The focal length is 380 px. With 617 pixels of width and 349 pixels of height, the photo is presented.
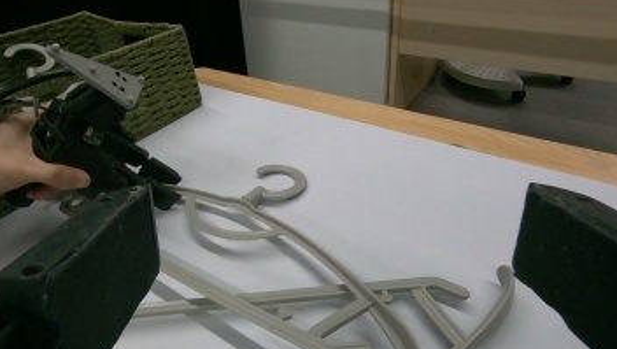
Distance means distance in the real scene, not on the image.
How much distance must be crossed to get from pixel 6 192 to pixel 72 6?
1036mm

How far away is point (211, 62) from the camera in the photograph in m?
1.619

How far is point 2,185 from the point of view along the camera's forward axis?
32.0 centimetres

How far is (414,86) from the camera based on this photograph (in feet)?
5.932

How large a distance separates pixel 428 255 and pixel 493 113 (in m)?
1.595

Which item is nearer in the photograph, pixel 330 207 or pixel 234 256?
pixel 234 256

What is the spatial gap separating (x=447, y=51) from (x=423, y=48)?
0.093 meters

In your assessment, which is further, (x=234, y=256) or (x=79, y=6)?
(x=79, y=6)

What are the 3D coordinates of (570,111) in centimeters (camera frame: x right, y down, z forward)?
(113.5, -27.4, 166.3)

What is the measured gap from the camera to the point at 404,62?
1.600 metres

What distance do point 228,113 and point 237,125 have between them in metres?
0.047

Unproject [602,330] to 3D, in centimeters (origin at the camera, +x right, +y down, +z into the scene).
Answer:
(5.5, 2.9, 7.2)

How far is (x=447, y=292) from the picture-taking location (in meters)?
0.281

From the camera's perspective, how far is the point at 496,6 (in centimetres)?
125.3

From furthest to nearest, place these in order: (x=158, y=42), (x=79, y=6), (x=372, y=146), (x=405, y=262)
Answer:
(x=79, y=6) → (x=158, y=42) → (x=372, y=146) → (x=405, y=262)

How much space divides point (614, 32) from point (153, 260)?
146.8cm

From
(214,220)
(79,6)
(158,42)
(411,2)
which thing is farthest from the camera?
(411,2)

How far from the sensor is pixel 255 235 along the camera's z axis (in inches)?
13.63

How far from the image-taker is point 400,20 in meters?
1.445

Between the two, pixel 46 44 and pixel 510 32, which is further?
pixel 510 32

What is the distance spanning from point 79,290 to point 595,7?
1465mm

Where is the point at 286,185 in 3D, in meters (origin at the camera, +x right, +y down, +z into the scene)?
(-0.024, 0.011, 0.413)

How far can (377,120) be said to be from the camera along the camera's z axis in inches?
21.22
